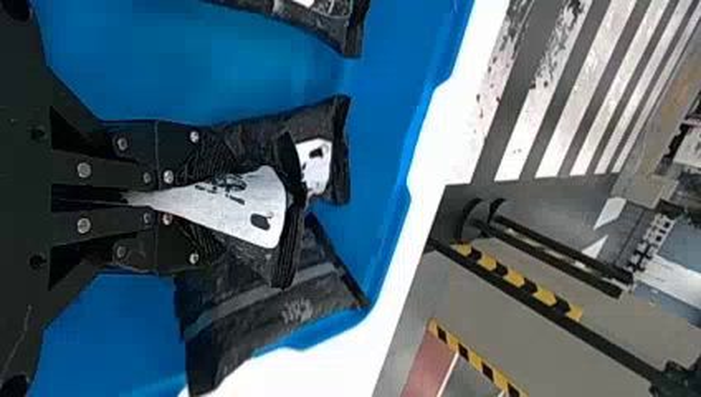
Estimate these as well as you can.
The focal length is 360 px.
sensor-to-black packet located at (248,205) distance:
0.162 meters
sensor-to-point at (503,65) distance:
1.885 meters
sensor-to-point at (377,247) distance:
0.282 meters
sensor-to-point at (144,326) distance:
0.219 meters
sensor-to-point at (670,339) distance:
1.926 meters
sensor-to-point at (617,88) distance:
3.405 meters
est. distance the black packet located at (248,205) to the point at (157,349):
0.122 meters
